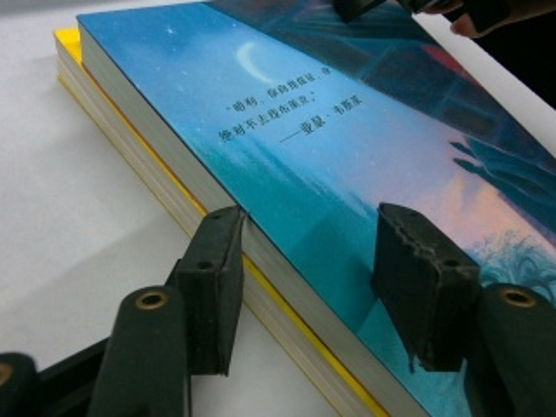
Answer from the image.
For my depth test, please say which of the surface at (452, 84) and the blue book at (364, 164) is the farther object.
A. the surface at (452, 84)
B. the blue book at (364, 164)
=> A.
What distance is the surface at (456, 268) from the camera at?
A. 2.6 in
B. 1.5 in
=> A.
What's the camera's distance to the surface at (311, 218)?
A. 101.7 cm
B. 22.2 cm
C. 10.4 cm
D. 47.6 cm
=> C.
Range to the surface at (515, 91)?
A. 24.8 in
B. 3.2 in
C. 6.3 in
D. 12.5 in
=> D.
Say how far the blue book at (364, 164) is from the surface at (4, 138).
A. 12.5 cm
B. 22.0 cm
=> A.
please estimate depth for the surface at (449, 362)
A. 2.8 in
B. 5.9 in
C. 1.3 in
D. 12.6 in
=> A.
